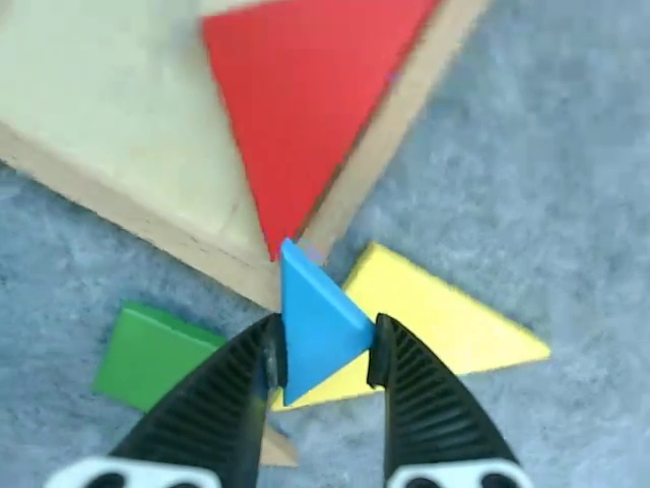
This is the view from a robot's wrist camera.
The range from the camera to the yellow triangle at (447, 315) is 0.14 m.
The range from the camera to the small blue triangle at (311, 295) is 0.11 m.
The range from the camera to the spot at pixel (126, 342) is 0.15 m.
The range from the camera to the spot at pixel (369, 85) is 0.12 m.
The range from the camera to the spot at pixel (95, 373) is 0.16 m.
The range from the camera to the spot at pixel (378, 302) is 0.14 m.
